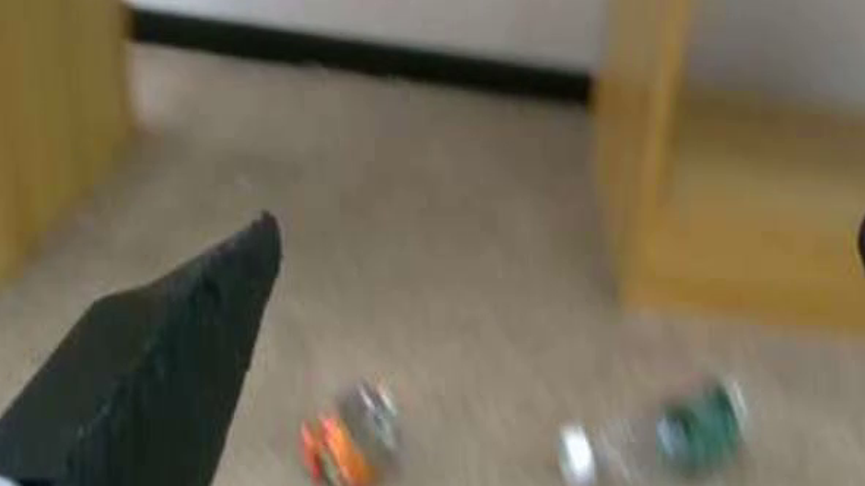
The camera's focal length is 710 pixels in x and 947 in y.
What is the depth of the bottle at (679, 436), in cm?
58.5
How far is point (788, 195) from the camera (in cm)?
81.2
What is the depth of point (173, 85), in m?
1.071
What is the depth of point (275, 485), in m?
0.552
